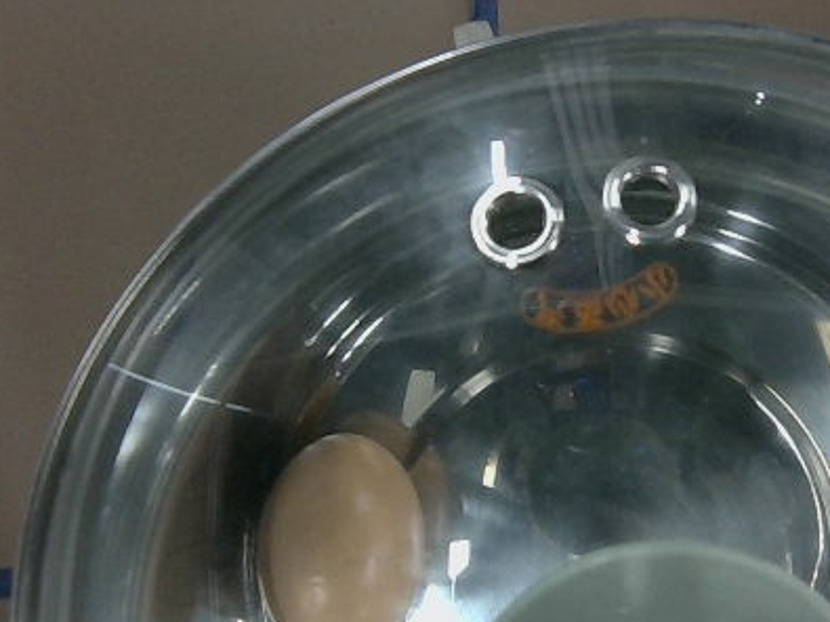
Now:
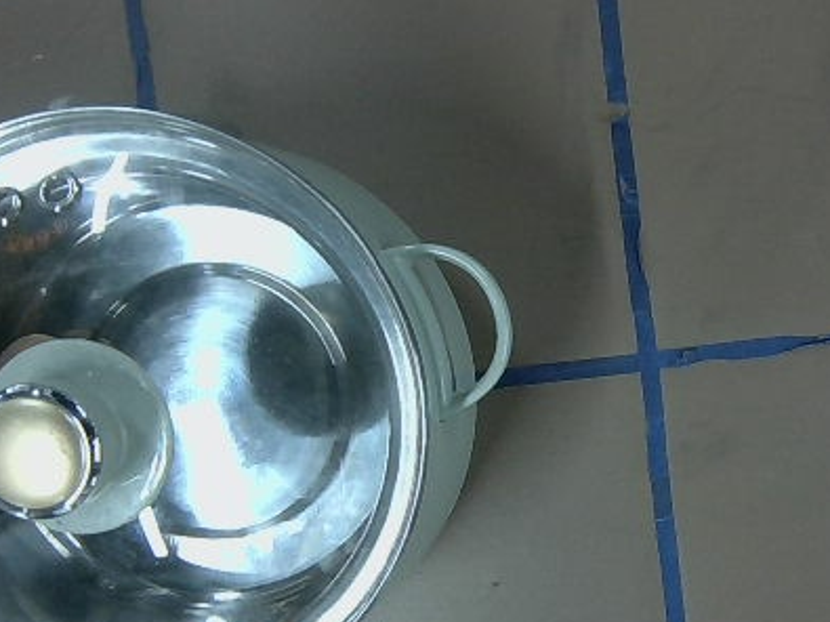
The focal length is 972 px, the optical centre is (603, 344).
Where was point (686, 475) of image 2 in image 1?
out of view
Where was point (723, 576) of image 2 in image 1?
out of view
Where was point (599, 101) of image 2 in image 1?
out of view
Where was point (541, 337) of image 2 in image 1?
out of view
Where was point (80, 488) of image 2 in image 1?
out of view
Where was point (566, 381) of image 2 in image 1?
out of view
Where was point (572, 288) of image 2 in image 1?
out of view
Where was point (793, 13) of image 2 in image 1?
out of view
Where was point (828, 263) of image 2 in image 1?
out of view
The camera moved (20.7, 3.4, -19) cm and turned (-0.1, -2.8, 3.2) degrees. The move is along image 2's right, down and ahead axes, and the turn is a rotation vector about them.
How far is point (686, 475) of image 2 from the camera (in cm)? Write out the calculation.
In image 1: out of view, so can't triangulate
Estimated depth ≈ 51.0 cm
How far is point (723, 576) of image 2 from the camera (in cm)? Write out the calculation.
In image 1: out of view, so can't triangulate
Estimated depth ≈ 51.3 cm
